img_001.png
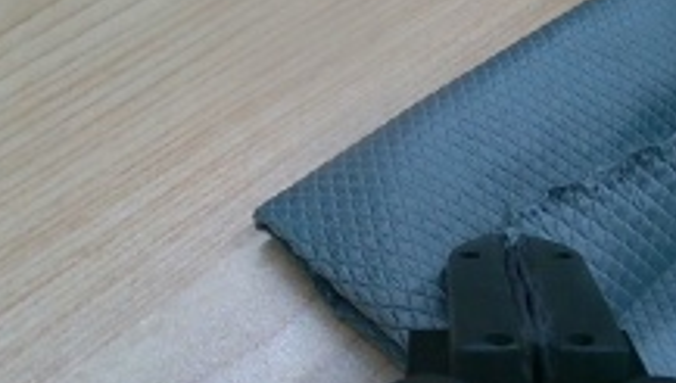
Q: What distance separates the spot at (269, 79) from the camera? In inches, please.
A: 6.5
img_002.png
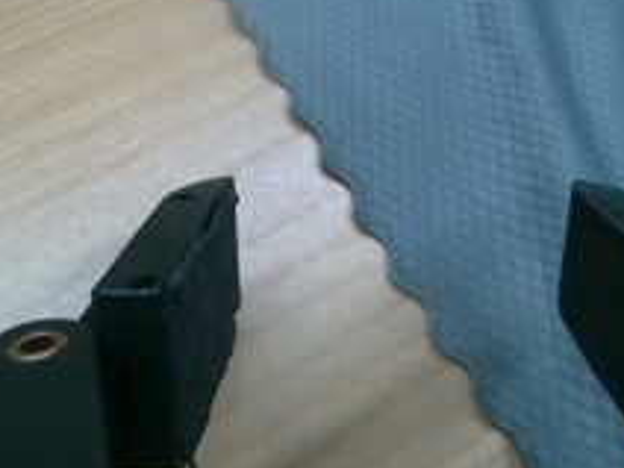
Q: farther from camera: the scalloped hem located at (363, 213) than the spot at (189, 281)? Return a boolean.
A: true
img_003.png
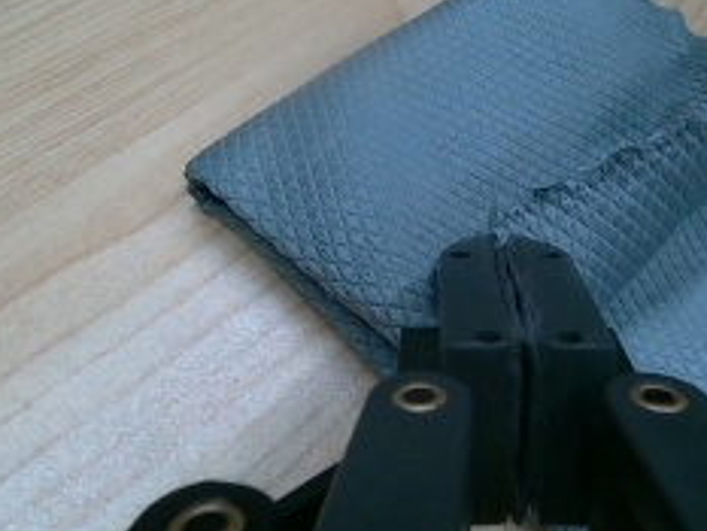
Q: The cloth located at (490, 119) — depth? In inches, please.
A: 5.1
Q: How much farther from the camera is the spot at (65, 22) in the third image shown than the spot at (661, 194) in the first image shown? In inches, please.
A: 2.4
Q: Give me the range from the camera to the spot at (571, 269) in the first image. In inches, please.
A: 3.5
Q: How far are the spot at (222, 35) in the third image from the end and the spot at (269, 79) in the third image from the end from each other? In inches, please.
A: 0.7
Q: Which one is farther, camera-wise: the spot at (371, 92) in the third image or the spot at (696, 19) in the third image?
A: spot at (696, 19) in the third image
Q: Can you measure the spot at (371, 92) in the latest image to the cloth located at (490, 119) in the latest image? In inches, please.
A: 0.9
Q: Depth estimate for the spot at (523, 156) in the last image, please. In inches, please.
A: 4.8
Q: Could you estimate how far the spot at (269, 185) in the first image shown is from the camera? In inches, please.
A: 5.8
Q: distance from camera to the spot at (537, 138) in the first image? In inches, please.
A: 5.0
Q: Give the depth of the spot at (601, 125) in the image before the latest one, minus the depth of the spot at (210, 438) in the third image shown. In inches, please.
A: 0.9
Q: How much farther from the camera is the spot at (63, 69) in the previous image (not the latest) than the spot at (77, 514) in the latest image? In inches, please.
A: 0.9
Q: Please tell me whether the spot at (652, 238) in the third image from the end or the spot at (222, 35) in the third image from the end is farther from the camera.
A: spot at (222, 35) in the third image from the end
